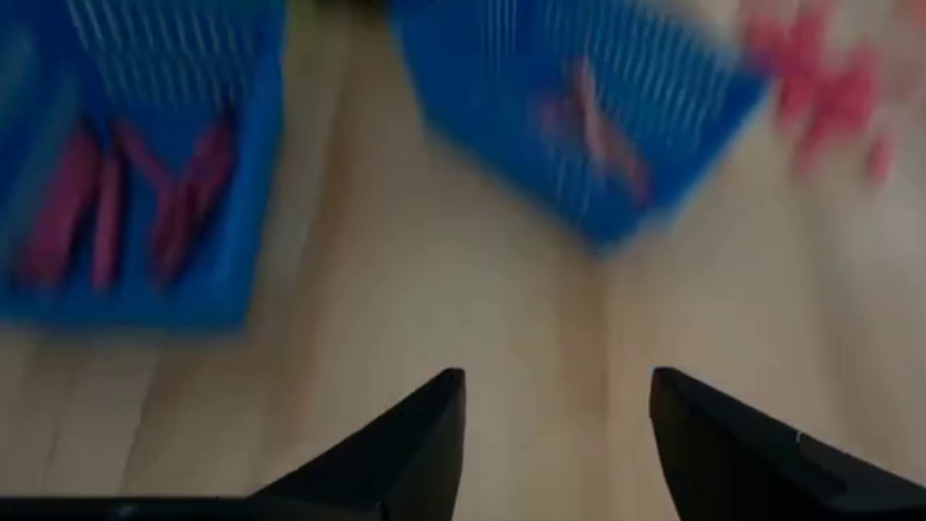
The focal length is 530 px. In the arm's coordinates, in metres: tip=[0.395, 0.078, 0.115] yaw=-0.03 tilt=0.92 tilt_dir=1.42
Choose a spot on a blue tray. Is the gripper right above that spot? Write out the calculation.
Blue tray: at (155, 62)
Where the gripper would land: (493, 500)
Gap right in the picture: about -0.165 m
Gap up in the picture: about 0.177 m
Picture right, in the arm's axes = (cos(yaw), sin(yaw)) = (cos(-0.03), sin(-0.03)) = (1.000, -0.030)
Picture up, in the arm's axes = (-sin(yaw), cos(yaw)) = (0.030, 1.000)
Move = gap right * picture right + gap up * picture up = -0.165 * (1.000, -0.030) + 0.177 * (0.030, 1.000) = (-0.160, 0.182) m
New position = tip + move = (0.395, 0.078) + (-0.160, 0.182) = (0.235, 0.260) m
Length of the move = sqrt((-0.160)^2 + 0.182^2) = 0.242 m
Lined up (within 0.02 m)? 0.242 >= 0.02, so no
